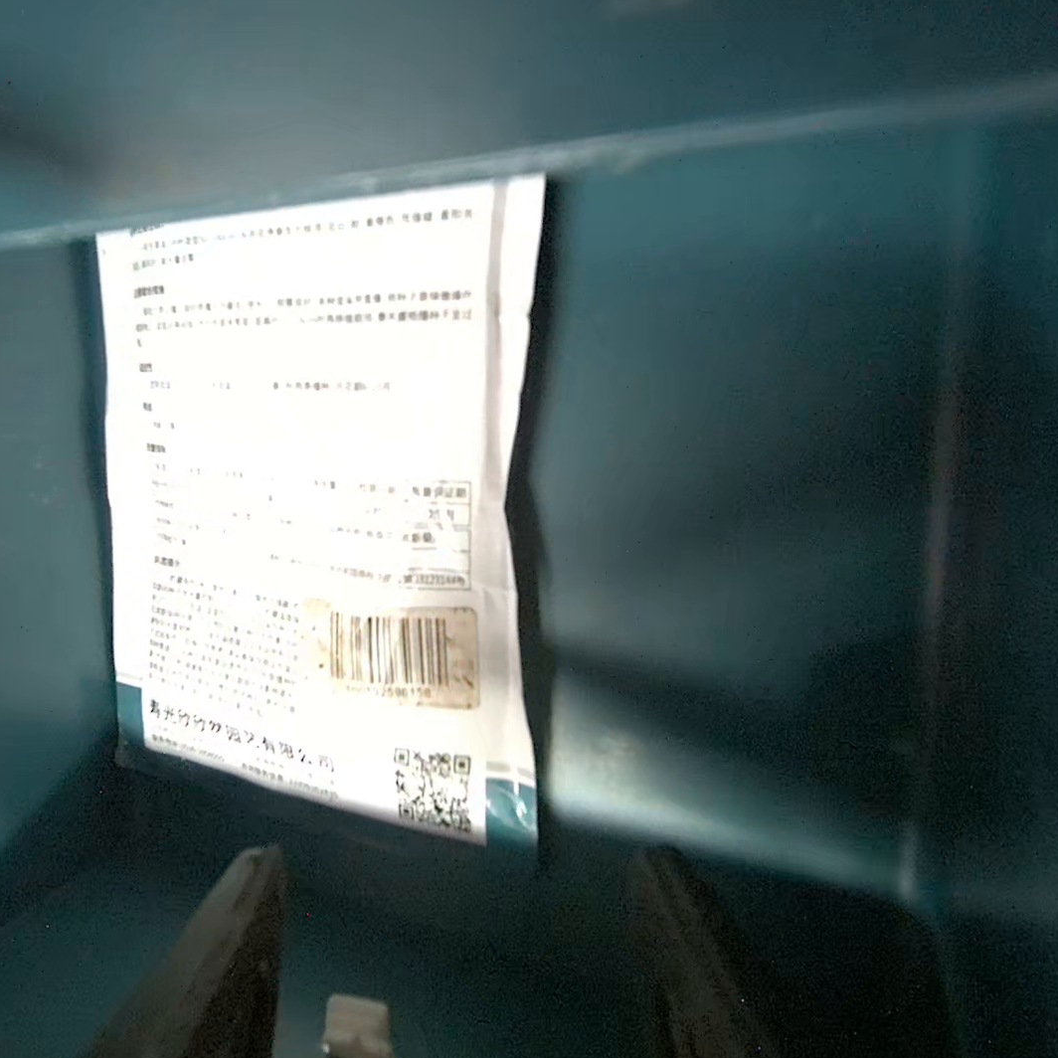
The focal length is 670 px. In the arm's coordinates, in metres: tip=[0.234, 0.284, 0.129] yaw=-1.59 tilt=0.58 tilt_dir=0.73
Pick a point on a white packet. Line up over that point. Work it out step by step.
White packet: at (320, 506)
Where the gripper would land: (535, 778)
Offset right in the image ~ -0.044 m
Offset up in the image ~ 0.049 m
Image right, in the arm's axes = (cos(yaw), sin(yaw)) = (cos(-1.59), sin(-1.59)) = (-0.019, -1.000)
Image up, in the arm's axes = (-sin(yaw), cos(yaw)) = (1.000, -0.019)
Move = offset right * image right + offset up * image up = -0.044 * (-0.019, -1.000) + 0.049 * (1.000, -0.019) = (0.050, 0.043) m
New position = tip + move = (0.234, 0.284) + (0.050, 0.043) = (0.284, 0.327) m
Length of the move = sqrt(0.050**2 + 0.043**2) = 0.066 m
Lined up to begin with (within 0.02 m)? 0.066 >= 0.02, so no
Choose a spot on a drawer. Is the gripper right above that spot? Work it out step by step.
Drawer: at (745, 443)
Where the gripper would land: (535, 778)
Offset right in the image ~ 0.036 m
Offset up in the image ~ 0.061 m
Image right, in the arm's axes = (cos(yaw), sin(yaw)) = (cos(-1.59), sin(-1.59)) = (-0.019, -1.000)
Image up, in the arm's axes = (-sin(yaw), cos(yaw)) = (1.000, -0.019)
Move = offset right * image right + offset up * image up = 0.036 * (-0.019, -1.000) + 0.061 * (1.000, -0.019) = (0.060, -0.037) m
New position = tip + move = (0.234, 0.284) + (0.060, -0.037) = (0.294, 0.247) m
Length of the move = sqrt(0.060**2 + (-0.037)**2) = 0.070 m
Lined up (within 0.02 m)? 0.070 >= 0.02, so no
